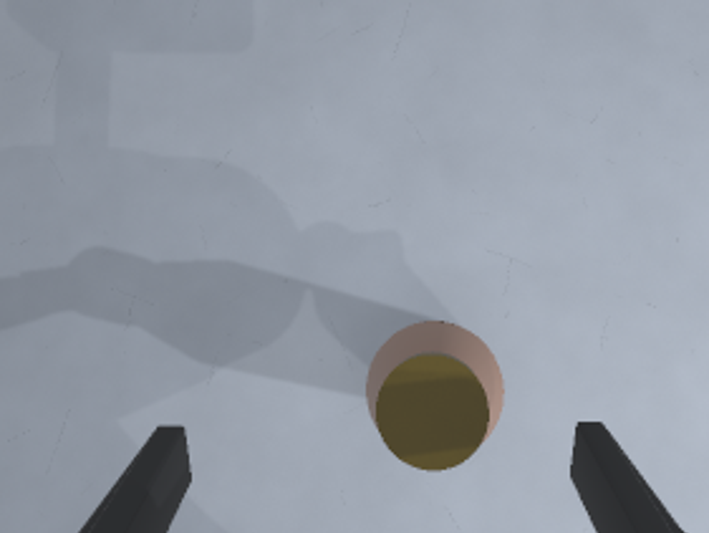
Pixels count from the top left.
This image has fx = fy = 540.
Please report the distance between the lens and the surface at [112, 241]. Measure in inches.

12.9 inches

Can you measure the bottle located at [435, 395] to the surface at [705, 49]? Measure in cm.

27.0 centimeters

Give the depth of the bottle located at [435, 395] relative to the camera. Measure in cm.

14.3 centimeters

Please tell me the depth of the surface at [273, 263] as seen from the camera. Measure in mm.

310 millimeters

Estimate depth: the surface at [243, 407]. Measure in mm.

304 millimeters

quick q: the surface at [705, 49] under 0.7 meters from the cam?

yes

